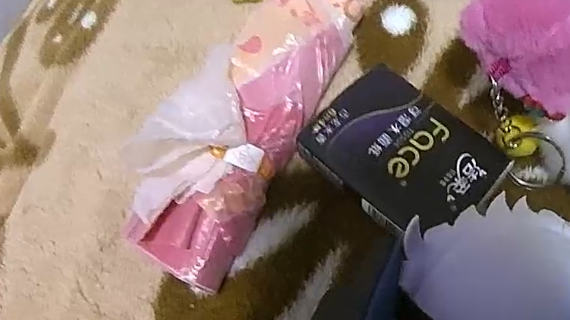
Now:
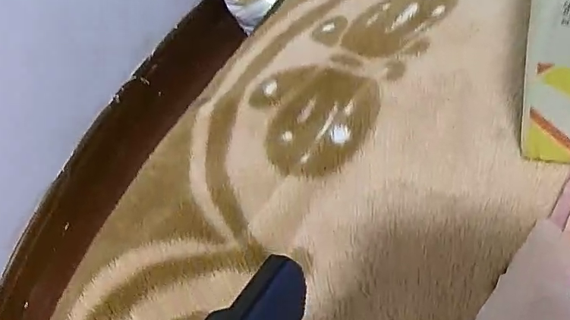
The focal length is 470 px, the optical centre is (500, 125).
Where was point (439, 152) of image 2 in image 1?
[161, 13]
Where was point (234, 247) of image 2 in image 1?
[10, 148]
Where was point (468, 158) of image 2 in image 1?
[183, 12]
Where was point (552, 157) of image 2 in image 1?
out of view
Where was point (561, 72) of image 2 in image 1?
out of view
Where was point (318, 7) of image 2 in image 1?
out of view
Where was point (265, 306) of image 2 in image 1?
on the gripper
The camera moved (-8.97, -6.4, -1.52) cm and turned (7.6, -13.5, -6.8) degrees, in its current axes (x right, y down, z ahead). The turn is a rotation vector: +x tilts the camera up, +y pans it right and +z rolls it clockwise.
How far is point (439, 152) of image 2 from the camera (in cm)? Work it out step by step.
Same point in image 1: (161, 13)
Lens distortion: too large to triangulate
Estimated depth ≈ 25.8 cm
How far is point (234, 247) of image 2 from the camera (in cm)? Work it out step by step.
Same point in image 1: (10, 148)
Lens distortion: too large to triangulate
Estimated depth ≈ 23.1 cm
